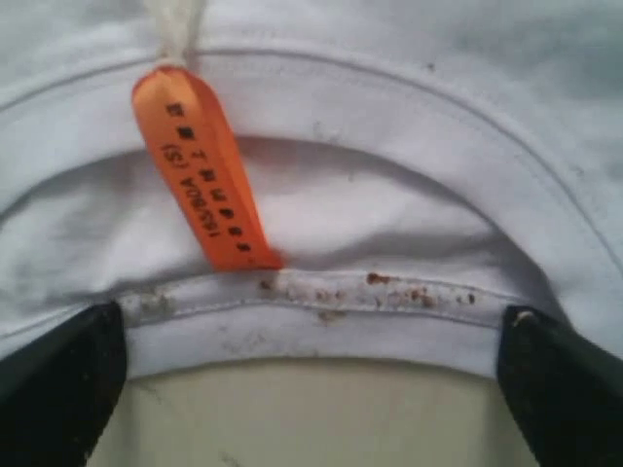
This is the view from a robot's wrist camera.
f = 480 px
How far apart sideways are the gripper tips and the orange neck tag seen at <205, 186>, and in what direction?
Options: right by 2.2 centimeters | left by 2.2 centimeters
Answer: left by 2.2 centimeters
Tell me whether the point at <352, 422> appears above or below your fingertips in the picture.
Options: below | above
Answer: below
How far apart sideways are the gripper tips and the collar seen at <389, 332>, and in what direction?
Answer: right by 1.8 centimeters
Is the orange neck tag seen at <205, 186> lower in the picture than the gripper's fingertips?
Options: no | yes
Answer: no
